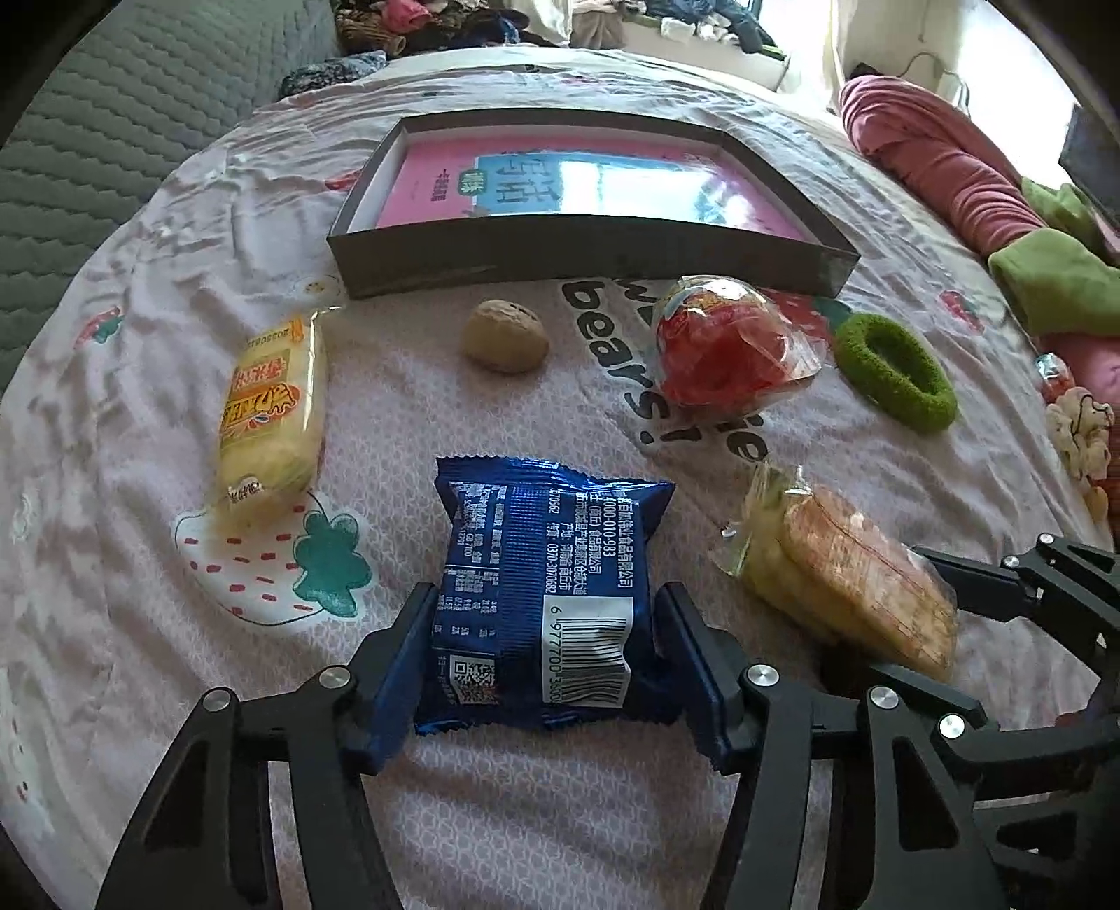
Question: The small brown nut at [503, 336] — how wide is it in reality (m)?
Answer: Looks like 0.035 m.

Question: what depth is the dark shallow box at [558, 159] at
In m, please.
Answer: Looks like 0.273 m.

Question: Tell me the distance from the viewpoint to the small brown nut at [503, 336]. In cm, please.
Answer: Close to 16.0 cm.

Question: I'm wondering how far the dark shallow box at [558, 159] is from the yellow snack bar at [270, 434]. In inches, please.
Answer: approx 11.8 in

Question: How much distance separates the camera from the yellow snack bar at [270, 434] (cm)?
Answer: Roughly 11.7 cm.

